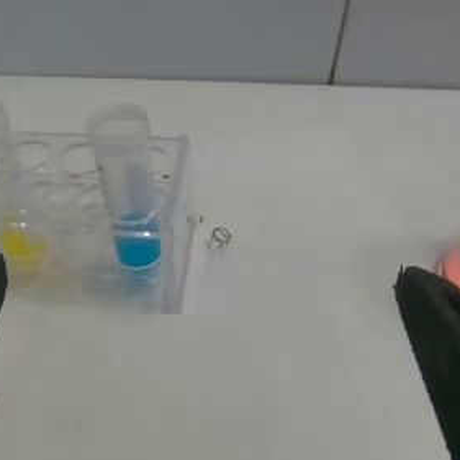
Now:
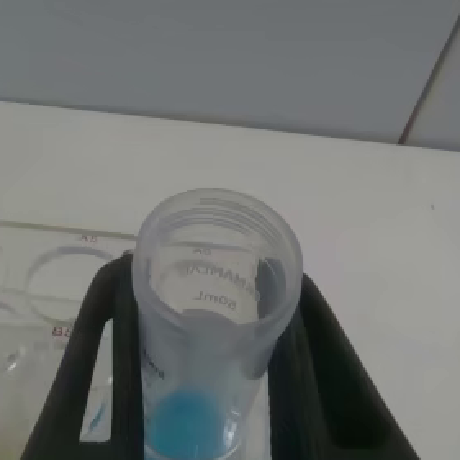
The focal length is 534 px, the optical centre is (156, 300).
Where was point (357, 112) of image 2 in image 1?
[293, 63]
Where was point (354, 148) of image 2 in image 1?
[293, 89]
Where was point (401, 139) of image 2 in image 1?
[330, 82]
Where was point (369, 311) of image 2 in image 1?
[278, 190]
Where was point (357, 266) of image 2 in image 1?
[277, 164]
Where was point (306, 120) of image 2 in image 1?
[258, 72]
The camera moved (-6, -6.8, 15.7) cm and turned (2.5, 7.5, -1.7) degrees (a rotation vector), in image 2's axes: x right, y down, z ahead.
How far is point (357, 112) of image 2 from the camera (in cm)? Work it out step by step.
Same point in image 1: (293, 63)
Lens distortion: small
Without the rotation = (293, 63) rotated by (-2.5, -7.5, 1.7) degrees = (225, 99)
Shift in x = 225 - 357 = -132 px
Pixels from centre = 225 - 156 = 69 px
Depth = (focal length * move right - pixels from centre * move ahead) / shift = (534 * (-6) - 69 * 15.7) / (-132) = (-3204 - 1083.3) / (-132) = -4287.3 / (-132) = 32.5 cm
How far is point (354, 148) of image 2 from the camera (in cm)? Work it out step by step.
Same point in image 1: (293, 89)
Lens distortion: small
Without the rotation = (293, 89) rotated by (-2.5, -7.5, 1.7) degrees = (225, 123)
Shift in x = 225 - 354 = -129 px
Pixels from centre = 225 - 156 = 69 px
Depth = (focal length * move right - pixels from centre * move ahead) / shift = (534 * (-6) - 69 * 15.7) / (-129) = (-3204 - 1083.3) / (-129) = -4287.3 / (-129) = 33.2 cm
